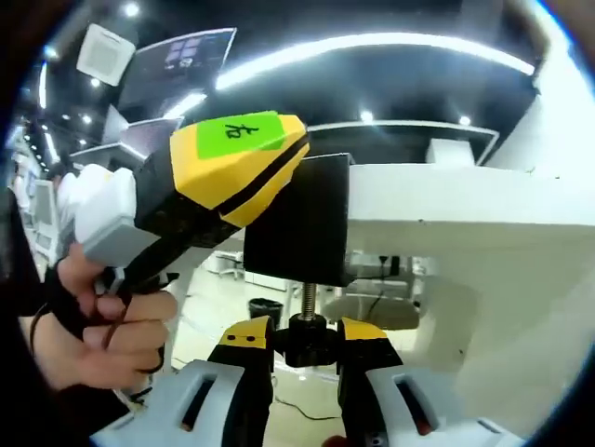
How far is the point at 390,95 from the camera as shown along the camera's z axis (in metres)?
2.197

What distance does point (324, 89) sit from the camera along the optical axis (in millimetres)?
2361

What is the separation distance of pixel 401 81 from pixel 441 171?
2.866 metres

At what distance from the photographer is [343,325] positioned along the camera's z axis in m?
0.090

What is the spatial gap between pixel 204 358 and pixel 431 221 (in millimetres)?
1315

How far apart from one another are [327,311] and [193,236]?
3.184 ft

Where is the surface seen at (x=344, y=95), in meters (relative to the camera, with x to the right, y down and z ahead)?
(0.544, -1.877, 2.408)

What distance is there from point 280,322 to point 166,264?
1364 millimetres

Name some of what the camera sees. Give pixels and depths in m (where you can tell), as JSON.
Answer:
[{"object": "threaded screw", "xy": [309, 299], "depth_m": 0.094}, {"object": "office chair", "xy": [373, 297]}, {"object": "round black knob", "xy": [309, 343], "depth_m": 0.085}, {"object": "white desk", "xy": [446, 196], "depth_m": 0.062}, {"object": "black clamp fixture", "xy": [301, 224], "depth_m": 0.080}]

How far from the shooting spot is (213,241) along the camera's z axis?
8.5cm

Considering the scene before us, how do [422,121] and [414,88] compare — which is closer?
[414,88]

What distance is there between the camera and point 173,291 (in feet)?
1.451

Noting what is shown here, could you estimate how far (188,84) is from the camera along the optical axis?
1.807ft

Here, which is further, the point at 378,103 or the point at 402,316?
the point at 378,103

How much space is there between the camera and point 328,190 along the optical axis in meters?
0.077

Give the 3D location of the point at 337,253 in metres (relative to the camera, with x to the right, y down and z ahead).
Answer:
(0.011, 0.011, 0.073)

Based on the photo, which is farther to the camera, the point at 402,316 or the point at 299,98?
the point at 299,98

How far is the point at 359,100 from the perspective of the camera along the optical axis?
8.050ft
